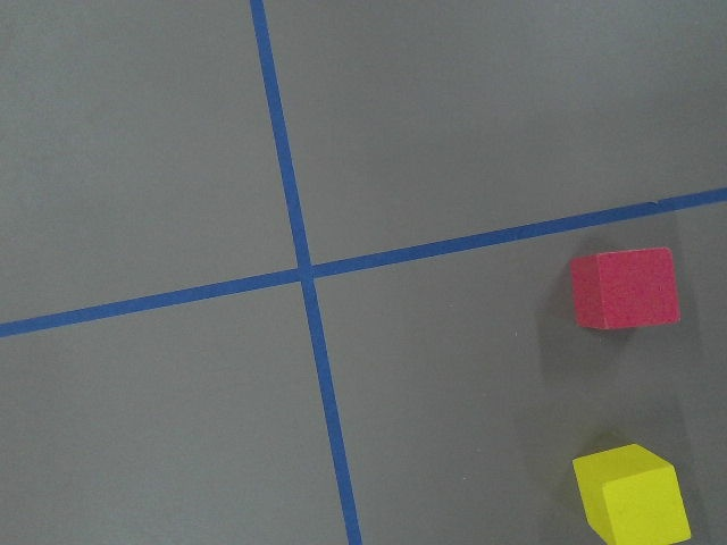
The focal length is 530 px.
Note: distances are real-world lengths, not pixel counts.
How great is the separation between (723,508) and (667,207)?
0.23 metres

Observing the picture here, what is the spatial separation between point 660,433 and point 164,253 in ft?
1.29

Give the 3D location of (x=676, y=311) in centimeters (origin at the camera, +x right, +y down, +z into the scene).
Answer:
(20.4, 2.4, 34.4)

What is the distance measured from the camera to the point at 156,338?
0.39 metres

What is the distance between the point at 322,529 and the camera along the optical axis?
1.279 feet

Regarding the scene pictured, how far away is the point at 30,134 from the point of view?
39.8cm

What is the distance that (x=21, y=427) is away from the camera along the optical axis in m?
0.39

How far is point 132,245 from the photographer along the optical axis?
39.6 centimetres

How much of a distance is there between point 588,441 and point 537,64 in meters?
0.28

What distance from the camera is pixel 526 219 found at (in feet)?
1.29

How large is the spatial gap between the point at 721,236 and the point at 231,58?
1.284ft

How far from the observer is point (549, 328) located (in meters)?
0.39

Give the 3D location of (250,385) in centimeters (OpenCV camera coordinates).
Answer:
(-8.4, 8.2, 39.3)

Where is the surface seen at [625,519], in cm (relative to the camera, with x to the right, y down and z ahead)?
(16.9, 15.8, 34.0)

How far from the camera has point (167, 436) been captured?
0.39m

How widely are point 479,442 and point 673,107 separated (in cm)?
28.9

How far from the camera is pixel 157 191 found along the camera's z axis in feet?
1.30

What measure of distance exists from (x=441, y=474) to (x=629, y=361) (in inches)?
6.41
